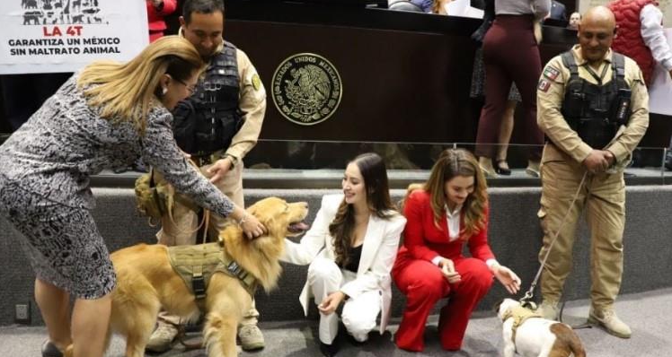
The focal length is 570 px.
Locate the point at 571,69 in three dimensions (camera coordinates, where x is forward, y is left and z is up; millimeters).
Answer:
(3339, -1379, 638)

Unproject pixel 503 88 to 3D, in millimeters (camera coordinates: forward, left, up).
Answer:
(4158, -1219, 657)

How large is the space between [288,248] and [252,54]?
1861 mm

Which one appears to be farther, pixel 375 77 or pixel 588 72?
pixel 375 77

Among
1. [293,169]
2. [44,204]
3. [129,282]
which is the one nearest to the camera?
[44,204]

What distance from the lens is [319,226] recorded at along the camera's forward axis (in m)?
3.20

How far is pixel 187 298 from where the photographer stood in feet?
8.73

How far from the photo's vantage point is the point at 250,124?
9.80 feet

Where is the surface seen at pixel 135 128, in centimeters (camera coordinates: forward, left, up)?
(209, 73, 18)

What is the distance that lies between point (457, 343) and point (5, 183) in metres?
2.37

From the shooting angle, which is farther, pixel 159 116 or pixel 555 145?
pixel 555 145

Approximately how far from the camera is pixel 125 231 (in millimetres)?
3296

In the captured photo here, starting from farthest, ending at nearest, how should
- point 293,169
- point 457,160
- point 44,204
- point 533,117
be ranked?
point 533,117 → point 293,169 → point 457,160 → point 44,204

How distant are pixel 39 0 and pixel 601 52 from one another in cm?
321

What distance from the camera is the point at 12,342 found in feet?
10.3

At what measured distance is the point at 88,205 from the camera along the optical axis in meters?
2.18

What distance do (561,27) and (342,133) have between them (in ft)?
7.19

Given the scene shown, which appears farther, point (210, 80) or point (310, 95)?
point (310, 95)

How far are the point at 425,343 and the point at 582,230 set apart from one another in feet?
5.05

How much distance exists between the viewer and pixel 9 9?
3.23 meters

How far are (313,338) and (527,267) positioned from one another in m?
1.60

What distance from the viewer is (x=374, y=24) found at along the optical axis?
4526 mm

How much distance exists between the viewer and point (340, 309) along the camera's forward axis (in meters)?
3.22
